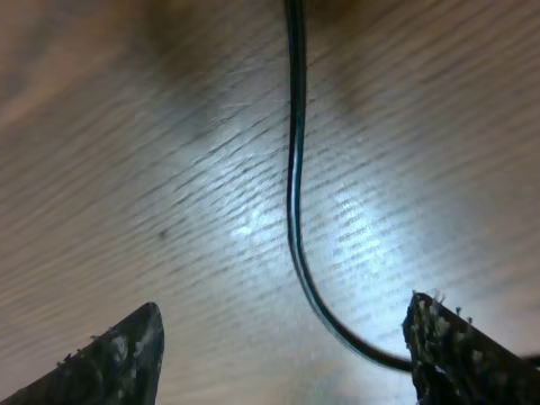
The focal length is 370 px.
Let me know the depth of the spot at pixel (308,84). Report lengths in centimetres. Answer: approximately 11.5 centimetres
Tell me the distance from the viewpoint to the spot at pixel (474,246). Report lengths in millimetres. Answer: approximately 149 millimetres
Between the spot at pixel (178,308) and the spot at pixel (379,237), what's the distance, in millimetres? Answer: approximately 99 millimetres
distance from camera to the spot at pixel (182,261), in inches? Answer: approximately 6.2 inches
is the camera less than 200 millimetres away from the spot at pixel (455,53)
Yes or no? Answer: yes
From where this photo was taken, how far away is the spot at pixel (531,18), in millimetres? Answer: approximately 102 millimetres
